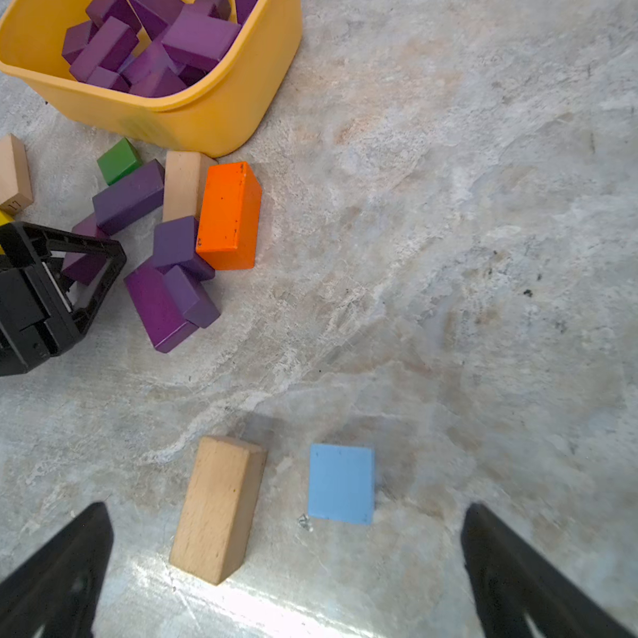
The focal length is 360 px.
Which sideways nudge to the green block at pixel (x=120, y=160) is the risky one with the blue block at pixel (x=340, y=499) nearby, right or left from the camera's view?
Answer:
right
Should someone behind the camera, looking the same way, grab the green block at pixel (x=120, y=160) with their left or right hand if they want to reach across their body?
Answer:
right
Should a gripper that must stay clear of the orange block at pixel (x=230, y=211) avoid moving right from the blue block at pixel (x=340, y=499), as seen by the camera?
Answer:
no
